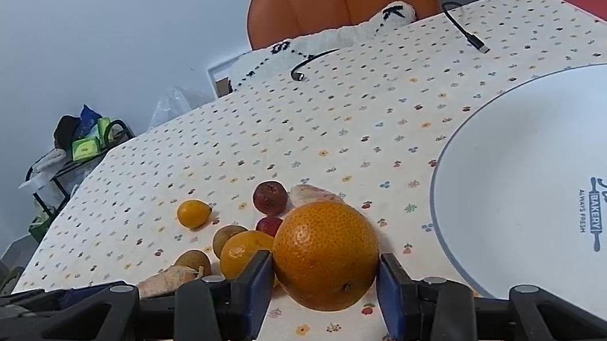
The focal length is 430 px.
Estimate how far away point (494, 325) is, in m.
0.09
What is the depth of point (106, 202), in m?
0.47
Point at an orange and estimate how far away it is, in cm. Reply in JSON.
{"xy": [326, 247], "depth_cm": 12.1}
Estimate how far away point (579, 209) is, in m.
0.20
